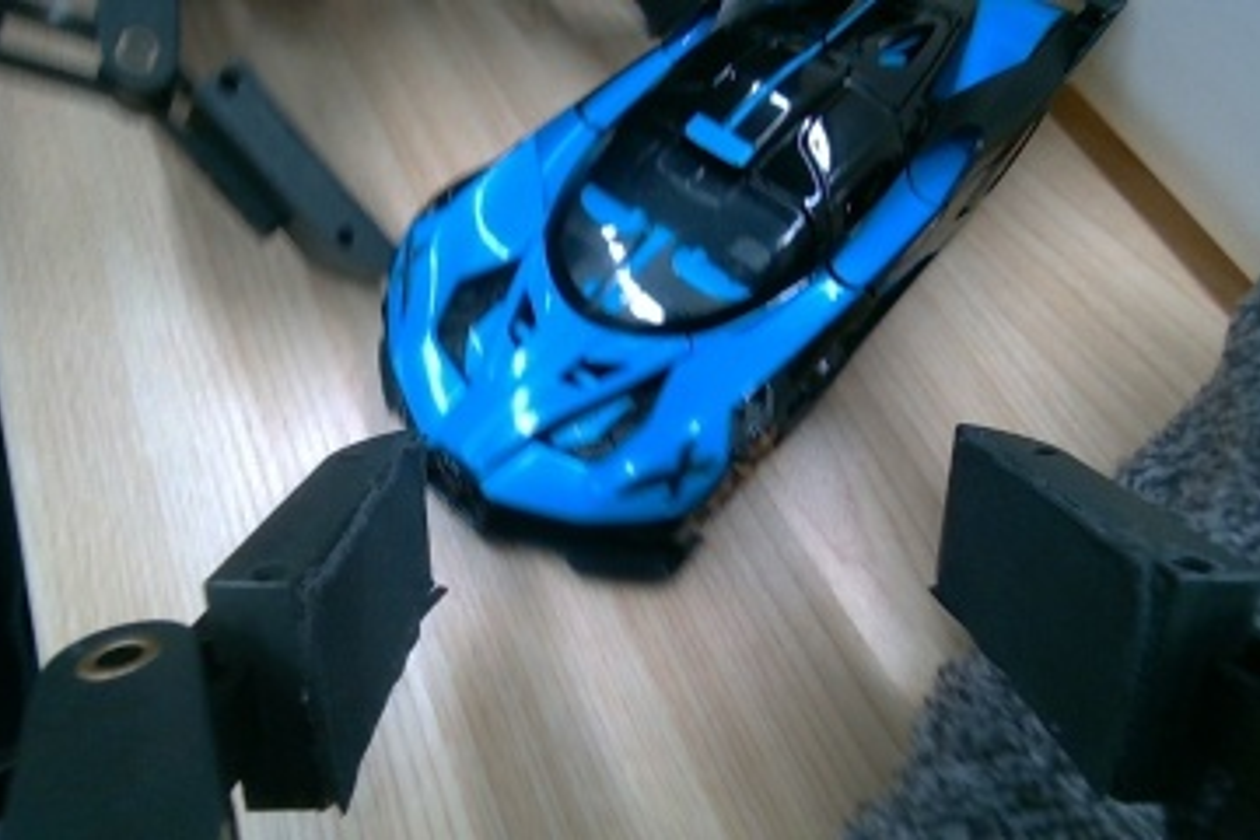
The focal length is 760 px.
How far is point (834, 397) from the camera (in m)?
0.14
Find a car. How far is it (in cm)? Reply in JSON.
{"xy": [649, 281], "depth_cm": 11.8}
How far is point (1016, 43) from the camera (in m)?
0.13
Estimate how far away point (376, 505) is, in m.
0.07
